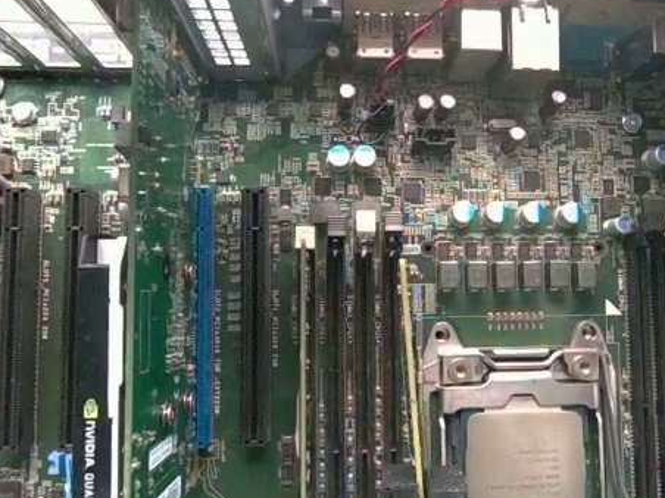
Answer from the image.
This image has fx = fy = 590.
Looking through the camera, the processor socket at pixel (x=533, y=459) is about 0.200 m away.
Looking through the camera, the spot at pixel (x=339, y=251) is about 0.209 m away.
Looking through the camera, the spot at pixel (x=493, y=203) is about 0.211 m away.
